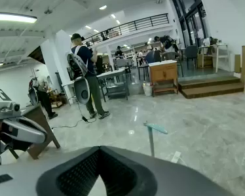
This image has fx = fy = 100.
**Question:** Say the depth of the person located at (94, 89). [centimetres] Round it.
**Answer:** 173

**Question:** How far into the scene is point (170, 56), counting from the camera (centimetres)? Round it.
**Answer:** 262

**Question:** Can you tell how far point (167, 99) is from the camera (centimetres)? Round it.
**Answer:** 216

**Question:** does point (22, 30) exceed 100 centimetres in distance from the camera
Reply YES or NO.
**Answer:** YES

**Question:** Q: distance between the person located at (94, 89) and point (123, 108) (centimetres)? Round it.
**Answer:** 80

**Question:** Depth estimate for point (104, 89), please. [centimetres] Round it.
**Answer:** 311

